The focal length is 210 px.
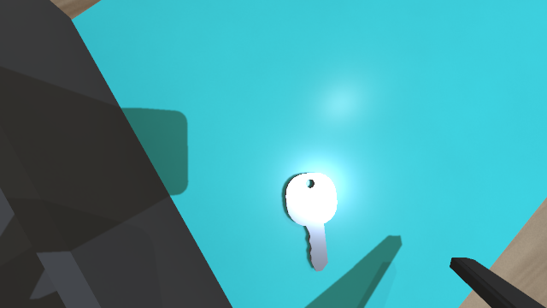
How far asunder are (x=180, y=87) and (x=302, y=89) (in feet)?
0.181

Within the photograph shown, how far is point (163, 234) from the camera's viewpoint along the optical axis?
6.9cm

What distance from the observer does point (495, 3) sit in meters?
0.118

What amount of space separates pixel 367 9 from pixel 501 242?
0.441 feet

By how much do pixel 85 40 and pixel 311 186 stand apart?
116 mm

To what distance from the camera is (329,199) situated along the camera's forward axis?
0.094 meters

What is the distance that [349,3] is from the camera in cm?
10.8

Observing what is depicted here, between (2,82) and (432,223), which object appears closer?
(2,82)

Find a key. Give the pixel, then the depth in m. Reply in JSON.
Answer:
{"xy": [312, 210], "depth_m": 0.093}

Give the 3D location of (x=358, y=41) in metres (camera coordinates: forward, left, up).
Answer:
(0.106, -0.042, 0.056)

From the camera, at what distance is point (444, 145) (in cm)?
10.7

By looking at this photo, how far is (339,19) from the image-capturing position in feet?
0.348

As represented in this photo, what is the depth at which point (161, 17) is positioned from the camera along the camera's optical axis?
3.77 inches

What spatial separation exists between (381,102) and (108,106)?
0.118 meters

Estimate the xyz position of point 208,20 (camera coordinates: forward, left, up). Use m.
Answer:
(0.098, 0.030, 0.061)

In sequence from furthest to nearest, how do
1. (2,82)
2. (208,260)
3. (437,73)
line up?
(437,73), (208,260), (2,82)

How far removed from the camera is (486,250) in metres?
0.106

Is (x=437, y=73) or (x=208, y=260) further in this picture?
(x=437, y=73)
